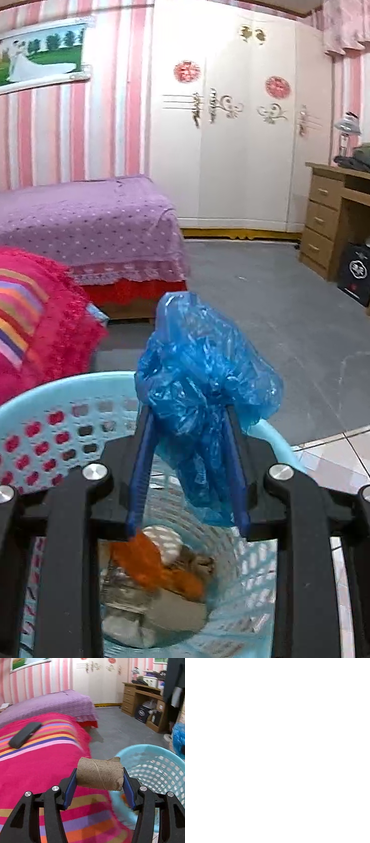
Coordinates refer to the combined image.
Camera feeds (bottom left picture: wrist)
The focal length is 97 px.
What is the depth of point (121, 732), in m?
1.367
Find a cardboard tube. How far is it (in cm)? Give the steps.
Position in the image: (99, 773)
Edges: (76, 773), (123, 773)
Size in the image = 123 - 76 = 47 px
True size ≈ 5.2 cm
Distance from the camera = focal length · true size / size in the image = 97 · 5.2 / 47 = 10.7 cm
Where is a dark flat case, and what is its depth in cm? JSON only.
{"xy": [24, 735], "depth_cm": 26.7}
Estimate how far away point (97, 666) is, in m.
1.795
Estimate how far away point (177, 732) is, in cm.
15.2
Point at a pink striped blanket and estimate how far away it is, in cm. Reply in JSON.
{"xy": [28, 772], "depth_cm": 16.9}
